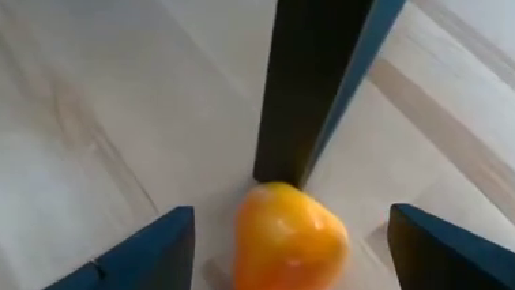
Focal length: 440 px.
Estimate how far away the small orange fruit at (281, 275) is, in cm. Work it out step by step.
Actual span ≈ 2.6 cm
Opposite edges: (233, 262), (327, 288)
Span in pixels = √((327 - 233)² + (288 - 262)²) = 98 px
Distance from the camera = focal length · actual span / span in pixels = 440 · 2.6 / 98 = 11.7 cm
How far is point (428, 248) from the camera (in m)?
0.086
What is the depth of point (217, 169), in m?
0.147
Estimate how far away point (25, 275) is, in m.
0.127
